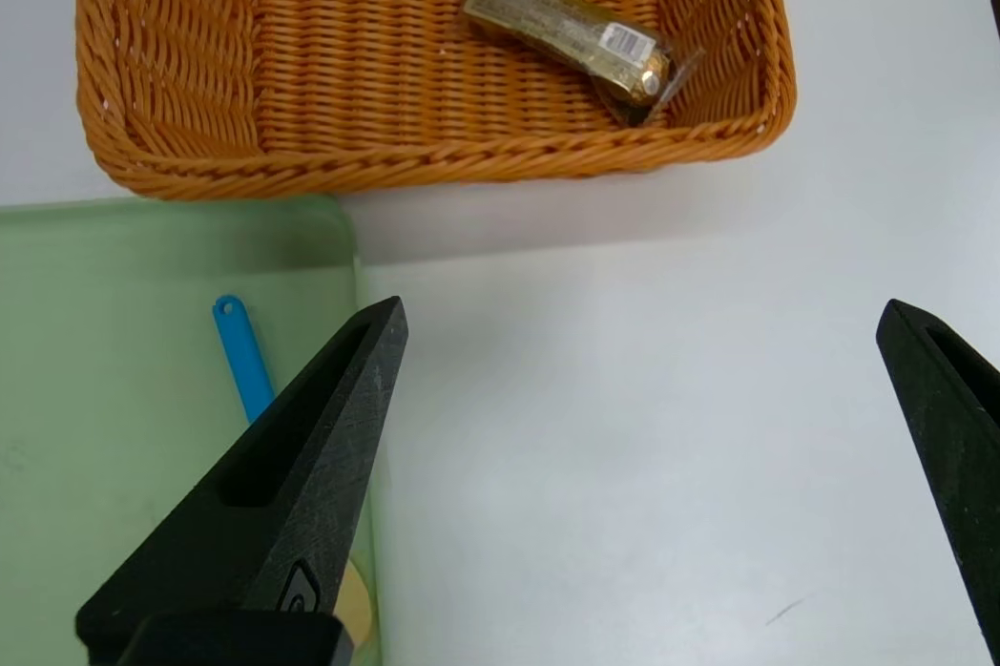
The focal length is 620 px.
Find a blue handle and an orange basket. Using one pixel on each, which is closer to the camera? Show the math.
Blue handle: pixel (232, 321), depth ≈ 29.9 cm
Orange basket: pixel (258, 98), depth ≈ 32.9 cm
Depths: 29.9 < 32.9
Closer: blue handle
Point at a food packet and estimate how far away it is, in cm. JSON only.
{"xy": [631, 58], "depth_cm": 31.1}
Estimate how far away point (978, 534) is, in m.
0.085
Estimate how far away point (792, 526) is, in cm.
33.1
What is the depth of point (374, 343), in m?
0.103
